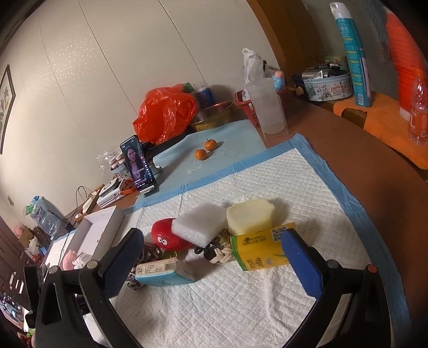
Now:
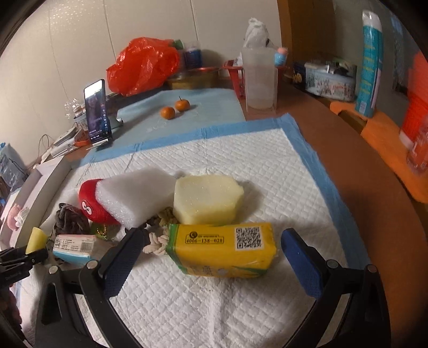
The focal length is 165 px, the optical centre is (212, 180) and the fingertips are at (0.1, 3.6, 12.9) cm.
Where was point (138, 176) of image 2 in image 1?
[200, 211]
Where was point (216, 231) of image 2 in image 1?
[260, 234]
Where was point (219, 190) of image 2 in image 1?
[258, 209]
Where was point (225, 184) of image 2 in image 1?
[261, 204]
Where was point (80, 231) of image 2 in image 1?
[155, 259]
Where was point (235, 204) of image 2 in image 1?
[270, 216]
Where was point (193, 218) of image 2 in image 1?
[244, 231]
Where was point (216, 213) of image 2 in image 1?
[258, 225]
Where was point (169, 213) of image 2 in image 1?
[226, 232]
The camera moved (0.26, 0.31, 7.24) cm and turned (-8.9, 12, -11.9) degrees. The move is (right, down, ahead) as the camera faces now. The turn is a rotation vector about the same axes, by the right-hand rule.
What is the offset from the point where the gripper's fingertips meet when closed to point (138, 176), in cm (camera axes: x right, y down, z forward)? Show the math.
Same point in image 1: (200, 211)
Lens distortion: too large to triangulate
Depth by eye ~ 15.4 cm
Right of the camera ~ -7.5 cm
Down from the camera ~ -0.4 cm
From the fingertips = (right, down, depth) - fingertips = (-7.5, -0.4, 15.4) - (0.1, 3.6, 12.9) = (-7.6, -4.0, 2.5) cm
Would the fingertips close on that exact spot? no
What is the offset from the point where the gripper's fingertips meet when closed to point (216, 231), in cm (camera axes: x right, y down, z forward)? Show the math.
Same point in image 1: (260, 234)
Lens distortion: too large to triangulate
Depth by eye ~ 10.5 cm
Right of the camera = (x - centre x) * depth / focal length = (216 - 212) * 10.5 / 165 = 0.3 cm
Down from the camera = (y - centre y) * depth / focal length = (231 - 180) * 10.5 / 165 = 3.2 cm
From the fingertips = (right, down, depth) - fingertips = (0.3, 3.2, 10.5) - (0.1, 3.6, 12.9) = (0.2, -0.4, -2.4) cm
Would the fingertips close on that exact spot? yes
